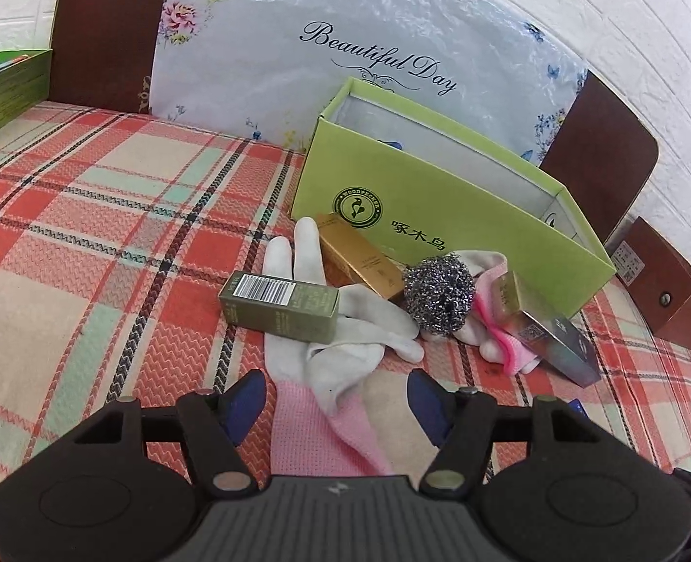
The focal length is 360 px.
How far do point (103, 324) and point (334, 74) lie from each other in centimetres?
32.2

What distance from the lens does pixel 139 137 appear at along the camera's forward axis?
0.297 meters

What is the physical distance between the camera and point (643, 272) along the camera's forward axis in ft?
1.471

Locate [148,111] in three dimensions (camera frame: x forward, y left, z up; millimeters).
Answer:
(348, 232, 202)

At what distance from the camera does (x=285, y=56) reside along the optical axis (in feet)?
1.056

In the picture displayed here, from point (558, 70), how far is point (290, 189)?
13.81 inches

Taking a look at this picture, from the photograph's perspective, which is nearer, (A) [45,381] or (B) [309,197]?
(A) [45,381]

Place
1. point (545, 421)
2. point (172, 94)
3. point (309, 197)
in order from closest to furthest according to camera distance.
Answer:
point (545, 421), point (309, 197), point (172, 94)

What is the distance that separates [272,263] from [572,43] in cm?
44.9

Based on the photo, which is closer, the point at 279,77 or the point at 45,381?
the point at 45,381

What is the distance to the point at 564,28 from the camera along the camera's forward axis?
30.1 centimetres

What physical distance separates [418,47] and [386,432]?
358 mm

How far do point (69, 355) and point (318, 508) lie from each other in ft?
0.531

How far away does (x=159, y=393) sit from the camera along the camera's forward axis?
0.496 feet

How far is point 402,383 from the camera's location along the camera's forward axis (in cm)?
20.7

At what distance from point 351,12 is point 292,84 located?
102mm

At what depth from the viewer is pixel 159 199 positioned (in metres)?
0.243

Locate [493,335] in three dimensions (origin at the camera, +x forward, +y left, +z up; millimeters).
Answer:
(234, -103, -37)

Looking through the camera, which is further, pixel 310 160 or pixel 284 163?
pixel 284 163

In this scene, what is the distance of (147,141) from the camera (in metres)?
0.296

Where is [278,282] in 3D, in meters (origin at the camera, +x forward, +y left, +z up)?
(0.193, 0.036, -0.001)

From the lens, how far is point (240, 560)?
0.127 feet

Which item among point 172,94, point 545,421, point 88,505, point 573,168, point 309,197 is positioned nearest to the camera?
point 88,505
